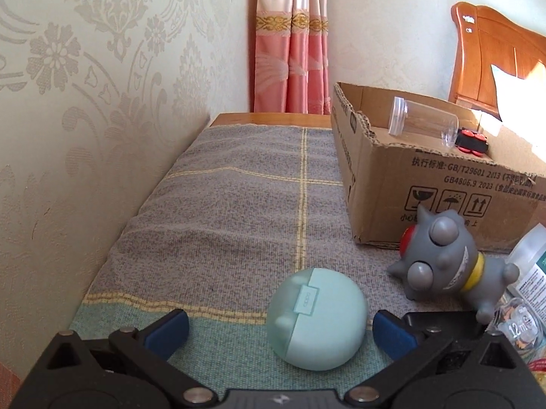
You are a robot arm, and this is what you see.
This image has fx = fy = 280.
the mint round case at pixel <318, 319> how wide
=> 5.0 cm
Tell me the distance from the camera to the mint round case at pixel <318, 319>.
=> 13.0 cm
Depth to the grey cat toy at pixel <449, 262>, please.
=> 13.1 cm
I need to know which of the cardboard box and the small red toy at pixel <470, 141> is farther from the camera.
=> the small red toy
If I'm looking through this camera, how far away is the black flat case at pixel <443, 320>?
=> 14.1 cm
